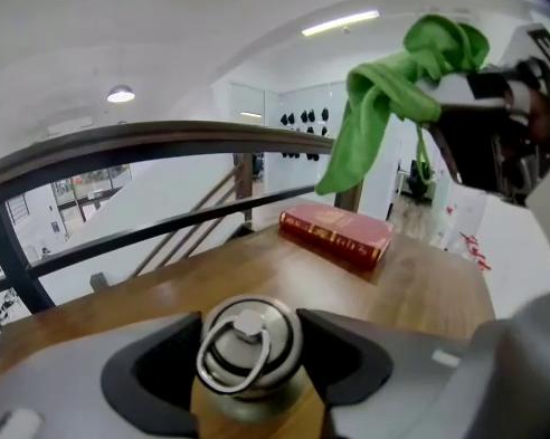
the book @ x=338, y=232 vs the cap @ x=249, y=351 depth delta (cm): 28.7
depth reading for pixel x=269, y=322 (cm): 9.4
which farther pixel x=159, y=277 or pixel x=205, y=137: pixel x=205, y=137
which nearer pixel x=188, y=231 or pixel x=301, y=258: pixel x=301, y=258
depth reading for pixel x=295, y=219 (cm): 44.5
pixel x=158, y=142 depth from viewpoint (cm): 26.9
